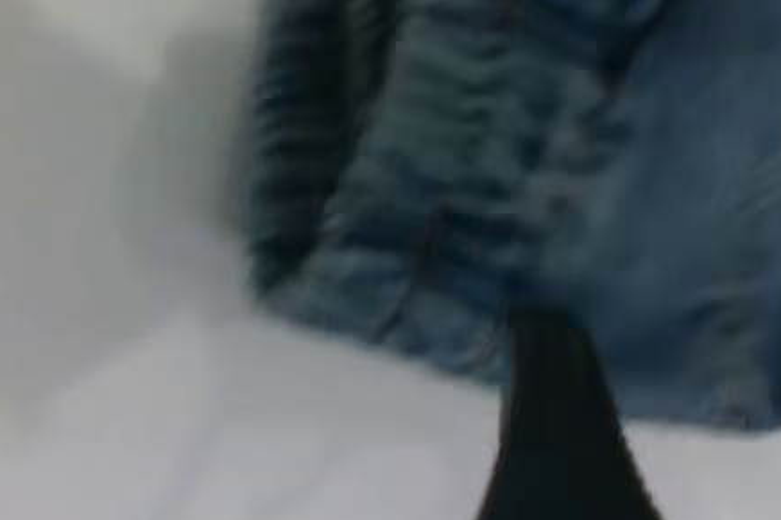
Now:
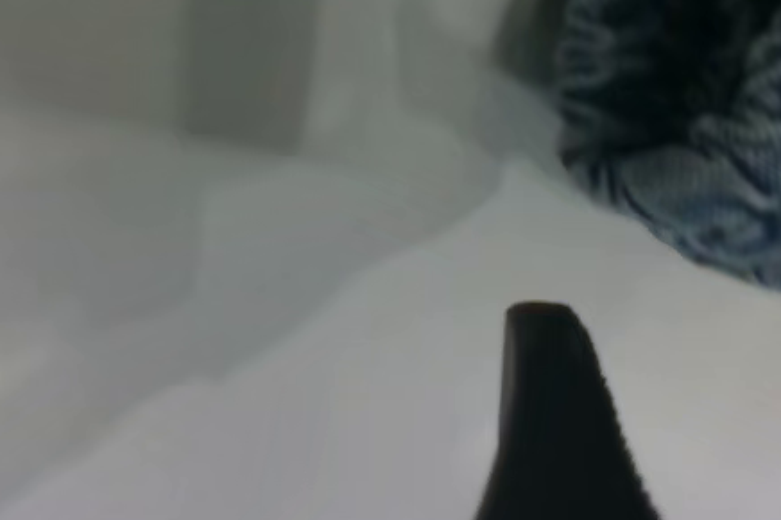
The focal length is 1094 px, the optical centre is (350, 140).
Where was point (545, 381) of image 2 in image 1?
on the gripper
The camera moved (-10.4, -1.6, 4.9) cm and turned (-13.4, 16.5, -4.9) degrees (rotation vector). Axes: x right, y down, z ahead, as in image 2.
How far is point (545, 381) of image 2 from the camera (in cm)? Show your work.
Same point in image 1: it moves with the camera, so can't triangulate
Estimated depth: about 10.6 cm
